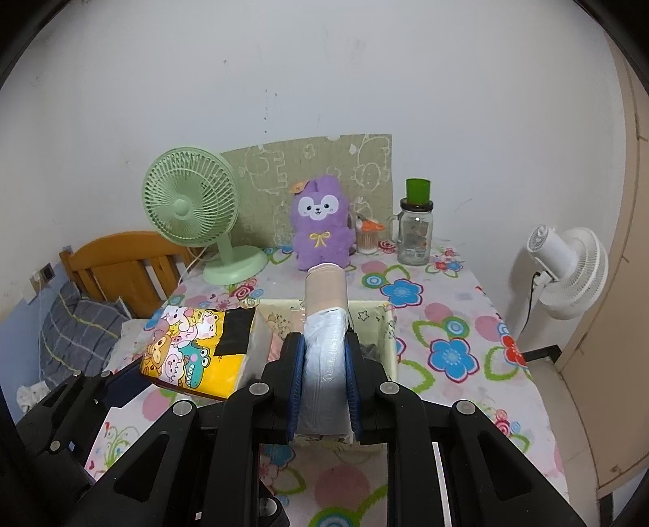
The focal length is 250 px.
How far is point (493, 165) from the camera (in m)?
0.504
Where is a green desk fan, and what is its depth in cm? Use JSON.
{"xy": [190, 196], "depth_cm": 39.1}
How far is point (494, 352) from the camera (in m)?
0.304
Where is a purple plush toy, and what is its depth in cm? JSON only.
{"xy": [323, 238], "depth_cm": 52.6}
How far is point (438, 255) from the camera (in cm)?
55.7
